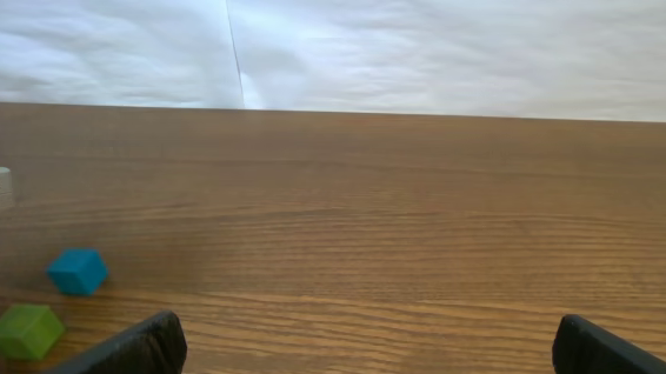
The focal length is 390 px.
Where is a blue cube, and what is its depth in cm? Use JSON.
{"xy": [79, 271], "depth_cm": 30.3}
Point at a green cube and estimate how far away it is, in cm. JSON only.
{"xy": [26, 332], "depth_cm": 25.6}
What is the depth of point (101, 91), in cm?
62.1
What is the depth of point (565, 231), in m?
0.386
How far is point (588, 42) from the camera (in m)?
0.540
